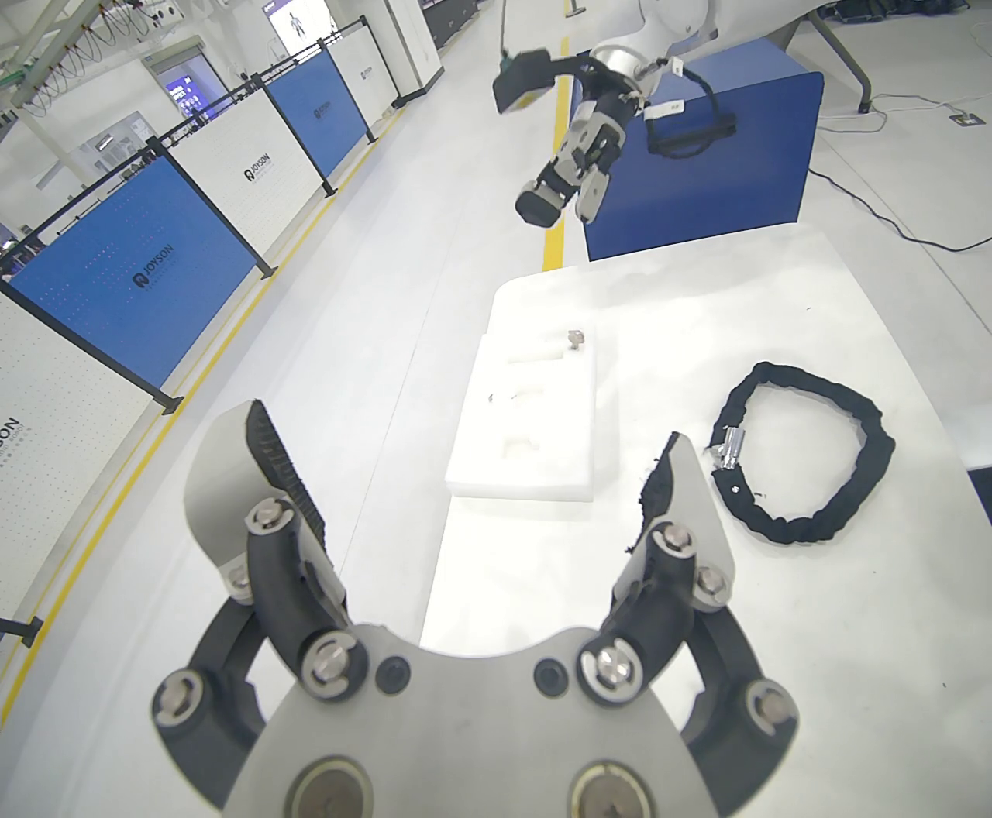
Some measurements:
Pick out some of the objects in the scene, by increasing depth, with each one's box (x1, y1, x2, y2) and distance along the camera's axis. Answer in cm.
- small metal part: [284, 757, 373, 818], 4.4 cm
- small metal part: [153, 668, 204, 728], 5.7 cm
- small metal part: [746, 679, 798, 737], 5.9 cm
- small metal part: [651, 522, 696, 559], 8.4 cm
- small metal part: [718, 427, 746, 469], 41.7 cm
- white foam block: [446, 320, 596, 501], 53.8 cm
- blue box: [585, 39, 824, 260], 63.8 cm
- blue barrier panel: [11, 159, 255, 386], 235.4 cm
- white barrier panel: [170, 91, 320, 253], 310.0 cm
- blue barrier panel: [267, 50, 366, 177], 381.9 cm
- wall-mounted screen: [263, 0, 337, 54], 451.0 cm
- white barrier panel: [329, 26, 398, 125], 451.8 cm

